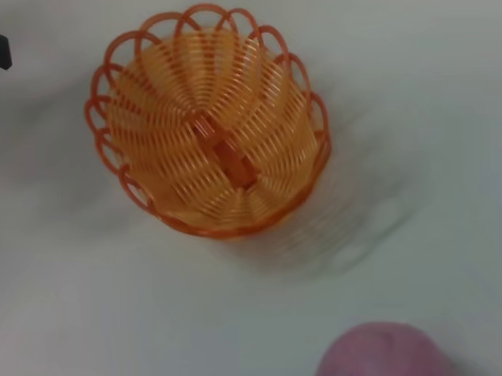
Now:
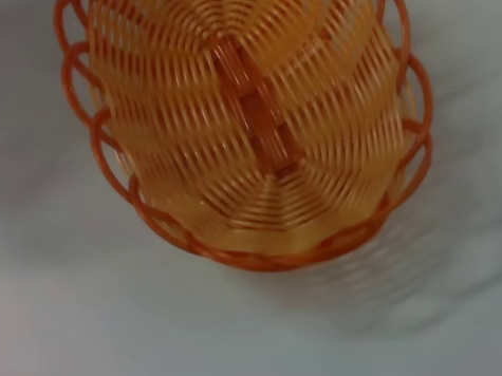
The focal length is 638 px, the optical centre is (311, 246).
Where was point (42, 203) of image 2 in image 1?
[91, 239]
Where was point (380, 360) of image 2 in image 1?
[330, 288]
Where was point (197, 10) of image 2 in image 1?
[176, 99]
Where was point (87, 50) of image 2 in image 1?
[108, 132]
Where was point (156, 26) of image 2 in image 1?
[151, 113]
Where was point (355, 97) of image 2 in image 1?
[287, 129]
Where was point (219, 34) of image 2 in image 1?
[193, 111]
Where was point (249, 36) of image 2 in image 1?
[214, 108]
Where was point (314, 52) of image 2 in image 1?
[257, 109]
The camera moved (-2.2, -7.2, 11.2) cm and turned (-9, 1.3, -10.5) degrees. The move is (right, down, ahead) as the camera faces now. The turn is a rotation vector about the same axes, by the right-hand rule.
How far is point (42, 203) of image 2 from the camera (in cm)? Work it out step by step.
Match in image 1: (91, 239)
Lens distortion: small
Without the rotation = (91, 239) rotated by (9, -1.3, 10.5) degrees = (85, 95)
Parallax in y = 95 - 203 = -108 px
Pixels from centre = 95 - 246 = -151 px
Depth = (focal length * move down - pixels from centre * move ahead) / parallax = (638 * (-7.2) - (-151) * 11.2) / (-108) = (-4593.6 - (-1691.2)) / (-108) = -2902.4 / (-108) = 26.9 cm
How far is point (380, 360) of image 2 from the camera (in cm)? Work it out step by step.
Match in image 1: (330, 288)
Lens distortion: small
Without the rotation = (330, 288) rotated by (9, -1.3, 10.5) degrees = (317, 190)
Parallax in y = 190 - 360 = -170 px
Pixels from centre = 190 - 246 = -56 px
Depth = (focal length * move down - pixels from centre * move ahead) / parallax = (638 * (-7.2) - (-56) * 11.2) / (-170) = (-4593.6 - (-627.2)) / (-170) = -3966.4 / (-170) = 23.3 cm
